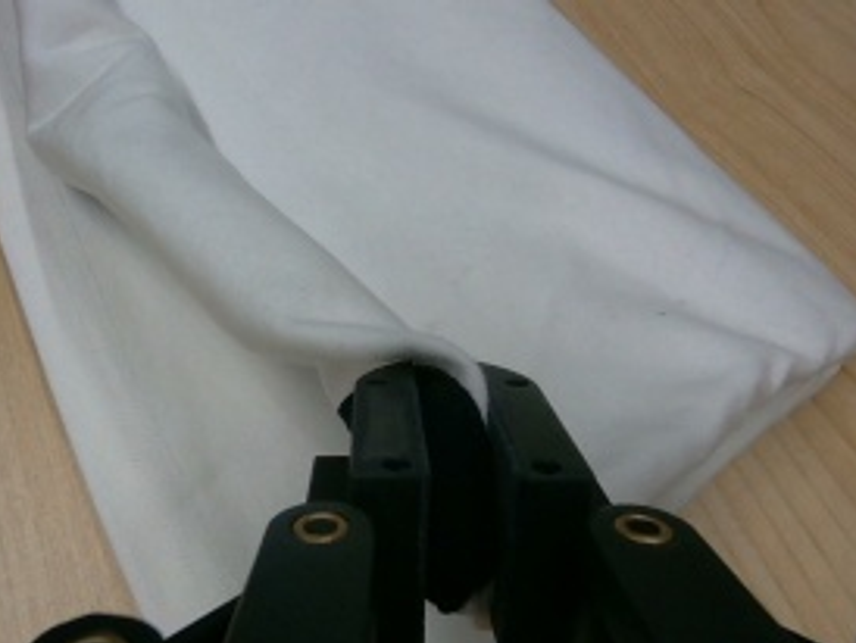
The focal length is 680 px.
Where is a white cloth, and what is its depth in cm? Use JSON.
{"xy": [404, 173], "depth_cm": 19.7}
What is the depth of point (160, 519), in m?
0.137
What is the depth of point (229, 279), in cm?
13.3
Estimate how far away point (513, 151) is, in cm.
19.7
